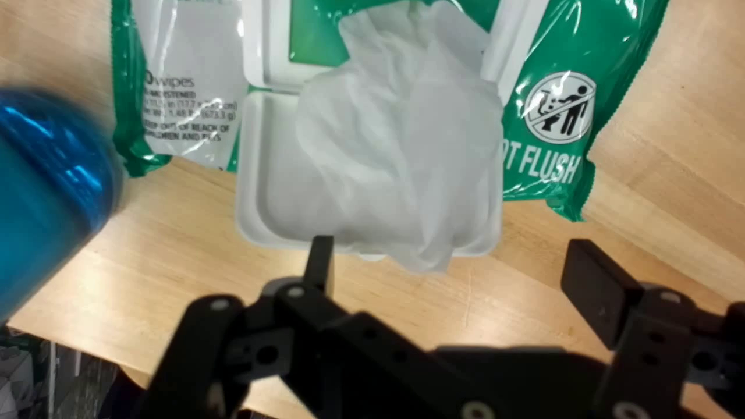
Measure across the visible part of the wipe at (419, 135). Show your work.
Real size ≈ 7.5 cm
Edge pixels: (297, 135), (501, 136)
Size in the image = √((501 − 297)² + (136 − 135)²) = 204 px
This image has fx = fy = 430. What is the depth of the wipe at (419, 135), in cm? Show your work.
Distance = focal length × real size ÷ size in the image = 430 × 7.5 ÷ 204 = 15.8 cm
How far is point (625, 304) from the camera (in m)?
0.126
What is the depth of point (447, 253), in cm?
16.7
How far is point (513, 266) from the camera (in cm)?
28.0
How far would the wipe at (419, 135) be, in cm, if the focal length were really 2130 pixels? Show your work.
Distance = focal length × real size ÷ size in the image = 2130 × 7.5 ÷ 204 = 78.3 cm
